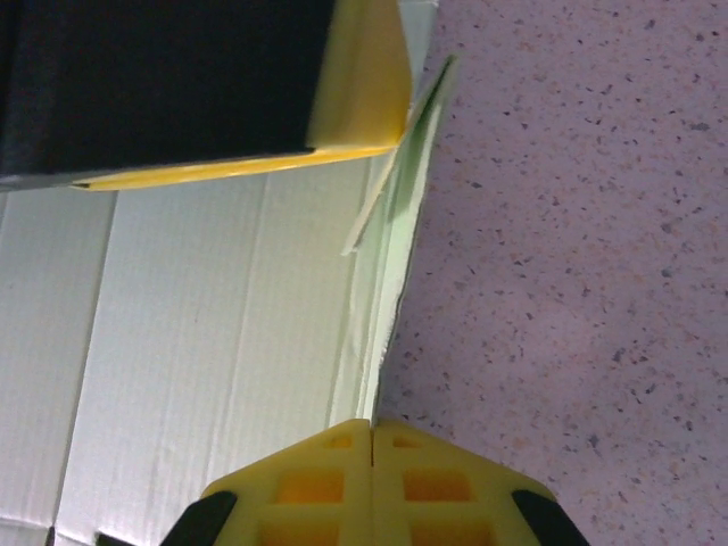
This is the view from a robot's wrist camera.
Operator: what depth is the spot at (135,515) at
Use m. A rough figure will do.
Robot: 0.15 m.
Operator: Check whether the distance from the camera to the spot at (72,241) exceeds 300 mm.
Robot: No.
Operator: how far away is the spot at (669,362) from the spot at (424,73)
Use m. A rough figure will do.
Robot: 0.14 m.
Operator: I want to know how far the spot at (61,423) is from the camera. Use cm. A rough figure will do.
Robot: 16 cm.
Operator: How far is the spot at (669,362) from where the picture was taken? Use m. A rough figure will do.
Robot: 0.16 m.
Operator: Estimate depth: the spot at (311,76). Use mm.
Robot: 59 mm.
